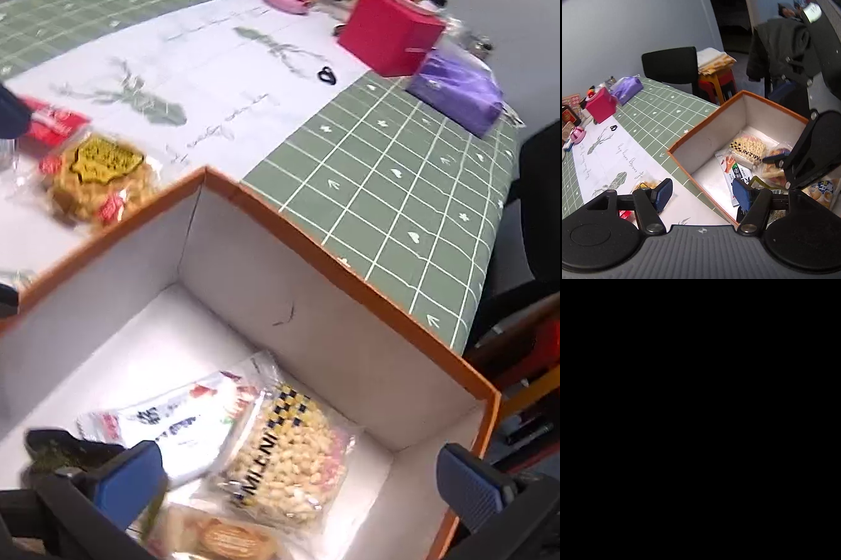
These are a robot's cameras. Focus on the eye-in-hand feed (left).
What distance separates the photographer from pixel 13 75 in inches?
17.18

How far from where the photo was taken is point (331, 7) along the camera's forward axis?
34.28 inches

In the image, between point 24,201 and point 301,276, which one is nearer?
point 301,276

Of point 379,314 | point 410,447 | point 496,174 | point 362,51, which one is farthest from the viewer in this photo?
point 362,51

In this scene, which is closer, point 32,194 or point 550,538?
point 550,538

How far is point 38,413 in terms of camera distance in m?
0.254

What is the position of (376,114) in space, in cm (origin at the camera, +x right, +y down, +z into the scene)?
(13.0, -23.2, 61.6)

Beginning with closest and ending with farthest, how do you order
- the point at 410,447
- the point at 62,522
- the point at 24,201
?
the point at 62,522
the point at 410,447
the point at 24,201

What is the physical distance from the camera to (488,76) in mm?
662

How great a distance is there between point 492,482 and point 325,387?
0.762ft

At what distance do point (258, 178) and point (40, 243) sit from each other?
212 millimetres

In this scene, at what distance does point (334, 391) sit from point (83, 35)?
543 millimetres

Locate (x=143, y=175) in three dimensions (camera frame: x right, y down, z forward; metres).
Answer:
(-0.110, -0.087, 0.366)

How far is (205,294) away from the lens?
1.078ft

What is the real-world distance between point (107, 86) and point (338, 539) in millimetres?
487

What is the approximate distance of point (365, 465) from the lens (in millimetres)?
303

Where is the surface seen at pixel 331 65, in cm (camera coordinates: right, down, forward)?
(7.3, -33.0, 66.6)

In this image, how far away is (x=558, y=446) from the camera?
92.1cm

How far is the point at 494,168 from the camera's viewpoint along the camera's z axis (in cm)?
65.1

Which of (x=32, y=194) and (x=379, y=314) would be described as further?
(x=32, y=194)

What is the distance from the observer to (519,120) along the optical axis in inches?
33.85

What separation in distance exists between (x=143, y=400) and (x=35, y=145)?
25.7cm

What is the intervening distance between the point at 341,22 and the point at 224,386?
790 millimetres
